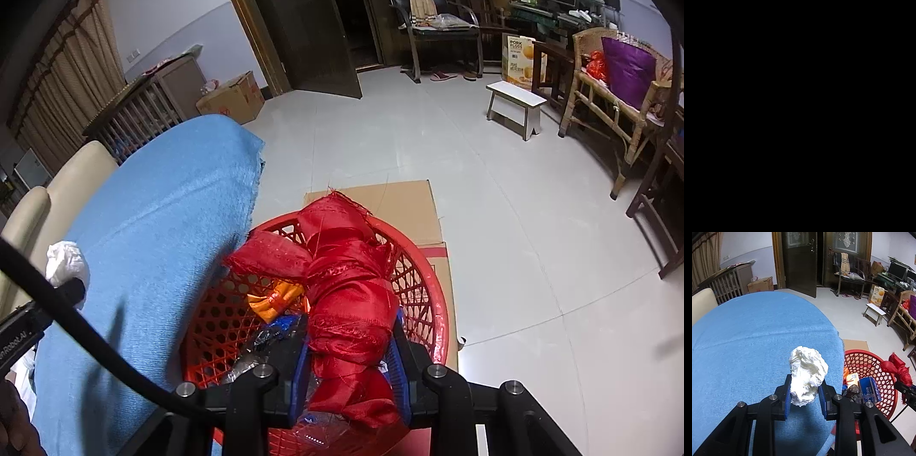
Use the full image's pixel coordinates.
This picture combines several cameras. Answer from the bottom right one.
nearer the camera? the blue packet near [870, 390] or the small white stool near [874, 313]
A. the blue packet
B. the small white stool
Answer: A. the blue packet
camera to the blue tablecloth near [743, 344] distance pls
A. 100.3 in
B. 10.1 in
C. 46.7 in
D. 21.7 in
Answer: B. 10.1 in
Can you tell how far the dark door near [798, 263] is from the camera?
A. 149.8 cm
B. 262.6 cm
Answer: A. 149.8 cm
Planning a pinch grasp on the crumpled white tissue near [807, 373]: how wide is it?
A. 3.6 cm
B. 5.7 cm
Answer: A. 3.6 cm
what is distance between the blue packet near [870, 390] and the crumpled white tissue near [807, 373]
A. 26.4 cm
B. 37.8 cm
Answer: A. 26.4 cm
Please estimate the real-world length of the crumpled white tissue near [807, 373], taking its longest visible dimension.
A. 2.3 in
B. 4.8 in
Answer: A. 2.3 in
